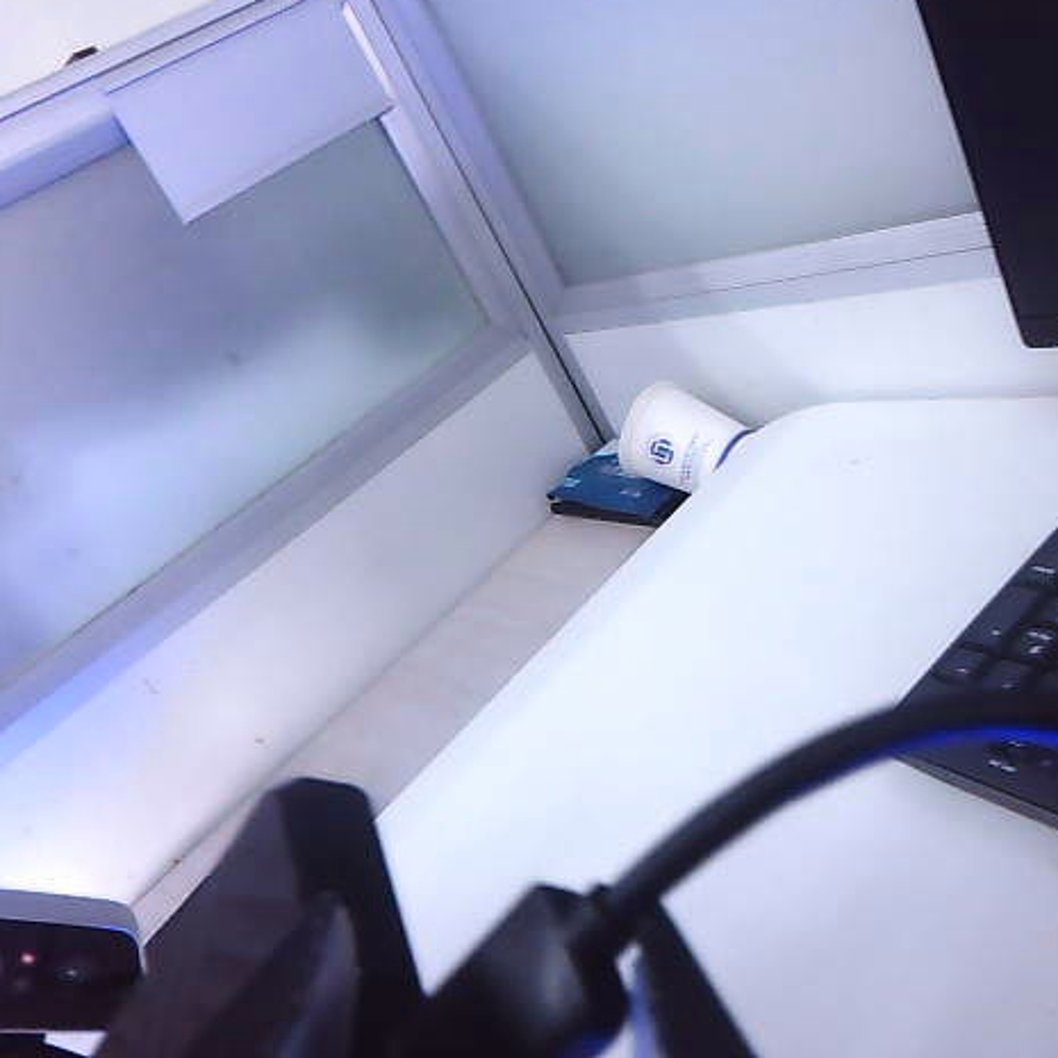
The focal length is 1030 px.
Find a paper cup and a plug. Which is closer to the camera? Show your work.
Paper cup: pixel (679, 442), depth ≈ 72.3 cm
Plug: pixel (549, 956), depth ≈ 9.5 cm
Comparison: 9.5 < 72.3
Closer to the camera: plug
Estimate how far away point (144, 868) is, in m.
0.672
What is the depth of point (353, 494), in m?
0.755
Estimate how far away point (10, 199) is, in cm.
61.8
